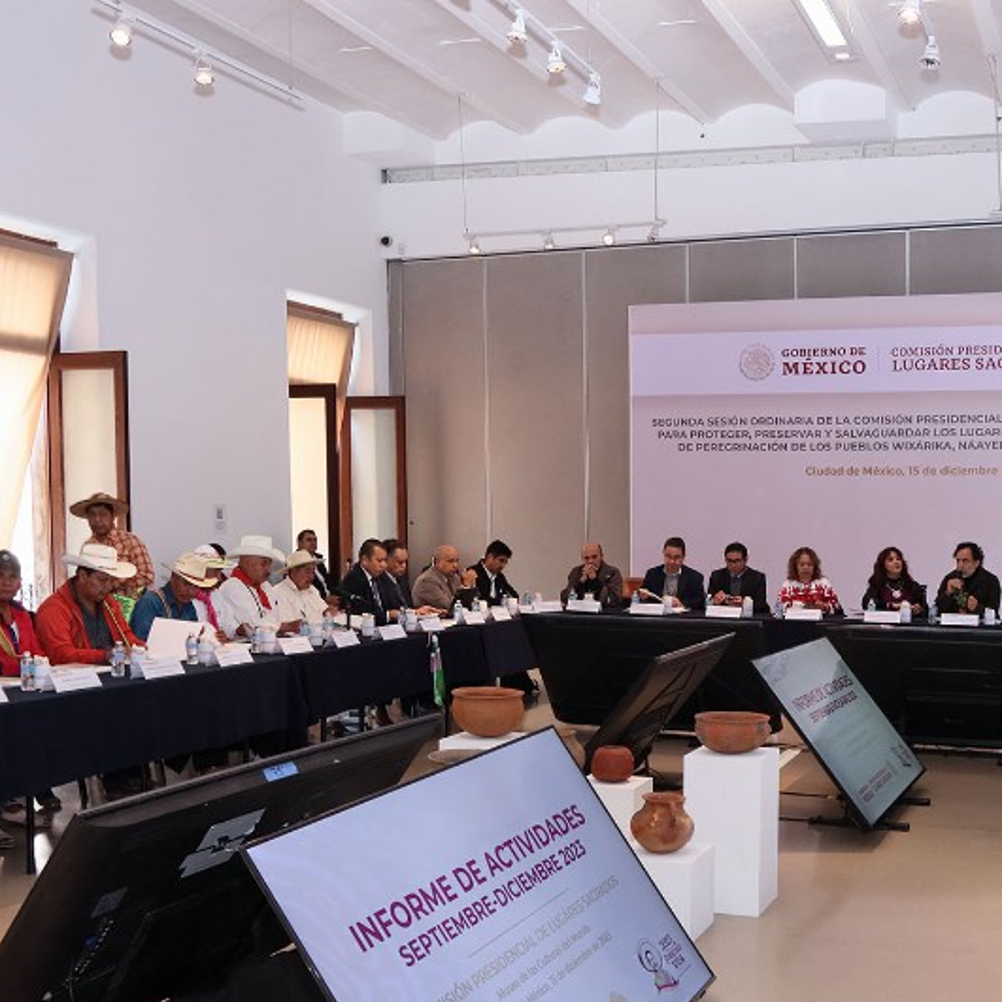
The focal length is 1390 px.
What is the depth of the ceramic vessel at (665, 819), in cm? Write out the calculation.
Opposite edges: (629, 823), (694, 823)
Physical size: about 18.7 cm
Apparent size = 694 - 629 = 65 px
Depth = focal length * physical size / apparent size = 1390 * 18.7 / 65 = 399.9 cm
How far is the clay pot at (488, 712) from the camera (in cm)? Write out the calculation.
Opposite edges: (450, 710), (526, 710)
Physical size: about 24.6 cm
Apparent size = 526 - 450 = 76 px
Depth = focal length * physical size / apparent size = 1390 * 24.6 / 76 = 449.9 cm
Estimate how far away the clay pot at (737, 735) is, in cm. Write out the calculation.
Opposite edges: (695, 733), (771, 733)
Physical size: about 25.0 cm
Apparent size = 771 - 695 = 76 px
Depth = focal length * physical size / apparent size = 1390 * 25.0 / 76 = 457.2 cm
